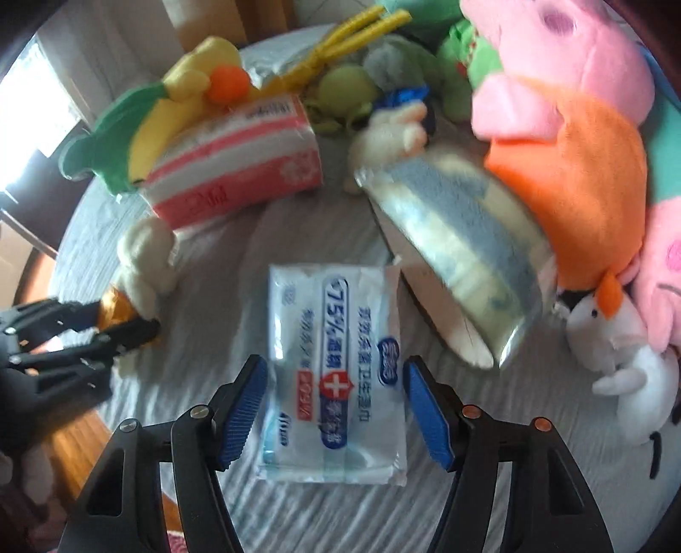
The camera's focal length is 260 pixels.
From the camera, how far is the small cream rabbit at pixel (392, 132)?
Roughly 0.136 m.
the depth at the spot at (139, 205)?
0.212 m, roughly.
Of the spot at (246, 152) and the spot at (467, 180), which one is farther from the camera?
The spot at (246, 152) is deeper.
Compute the depth of the spot at (313, 240) in camera coordinates.
The depth is 0.163 m.
Which is further into the scene, the spot at (266, 243) or the spot at (547, 221)?
It would be the spot at (266, 243).
